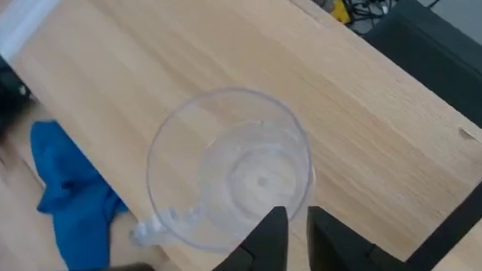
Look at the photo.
The Euclidean distance from the gripper fingertips to the blue cloth at <81, 201> is 39 centimeters.
